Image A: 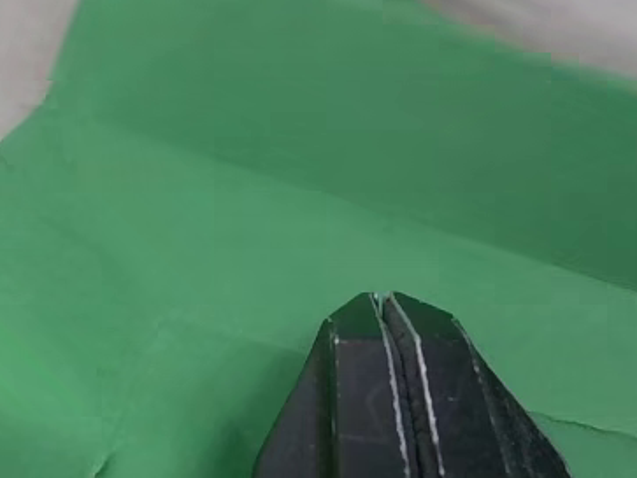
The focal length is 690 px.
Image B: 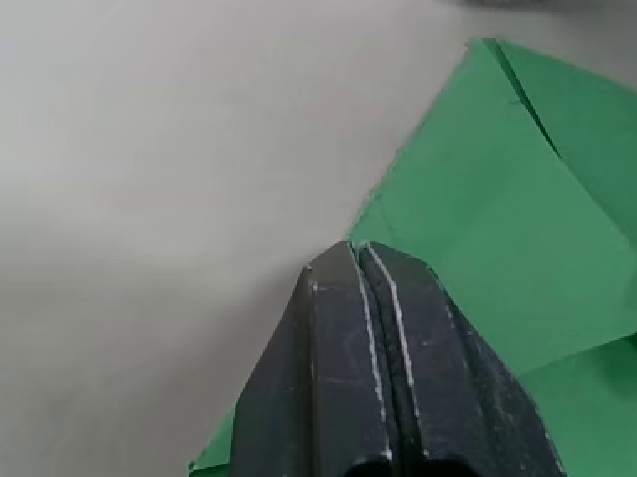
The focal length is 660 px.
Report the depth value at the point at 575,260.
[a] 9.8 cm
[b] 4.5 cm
a
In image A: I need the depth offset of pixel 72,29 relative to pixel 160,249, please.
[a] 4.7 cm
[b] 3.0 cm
b
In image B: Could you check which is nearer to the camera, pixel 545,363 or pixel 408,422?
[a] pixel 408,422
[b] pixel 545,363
a
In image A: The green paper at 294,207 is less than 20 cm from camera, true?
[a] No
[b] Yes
b
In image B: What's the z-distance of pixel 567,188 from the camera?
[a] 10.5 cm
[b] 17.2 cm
a
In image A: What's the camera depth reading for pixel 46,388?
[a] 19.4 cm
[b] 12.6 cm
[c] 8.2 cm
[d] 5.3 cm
c
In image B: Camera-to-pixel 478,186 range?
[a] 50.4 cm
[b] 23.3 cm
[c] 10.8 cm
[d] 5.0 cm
c
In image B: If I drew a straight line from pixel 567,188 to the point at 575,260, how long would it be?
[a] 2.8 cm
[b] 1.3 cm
b
